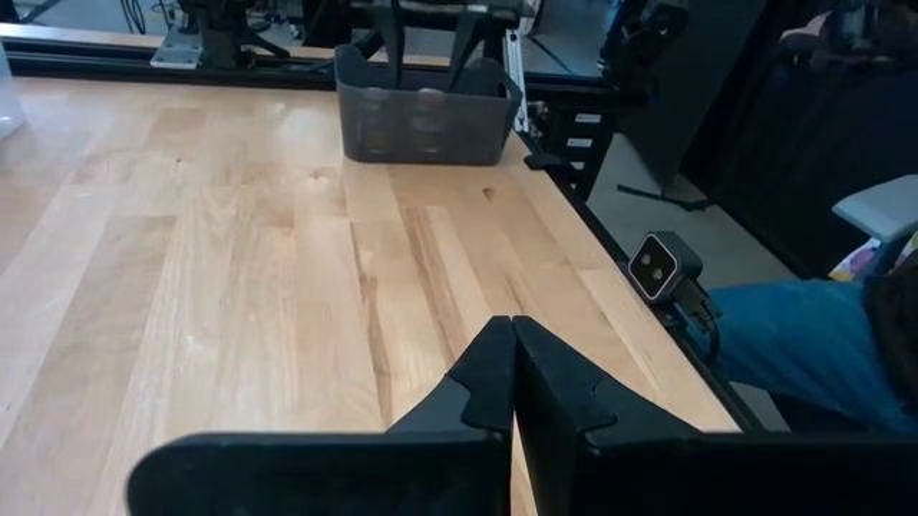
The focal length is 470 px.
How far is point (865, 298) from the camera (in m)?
0.695
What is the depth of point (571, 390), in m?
0.068
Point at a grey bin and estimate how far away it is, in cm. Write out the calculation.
Pixel: (412, 123)
Opposite edges: (338, 101), (513, 119)
Apparent size = √((513 - 338)² + (119 - 101)²) = 176 px
Actual size ≈ 18.3 cm
Depth = focal length × actual size / apparent size = 470 × 18.3 / 176 = 48.9 cm
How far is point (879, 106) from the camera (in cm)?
155.6
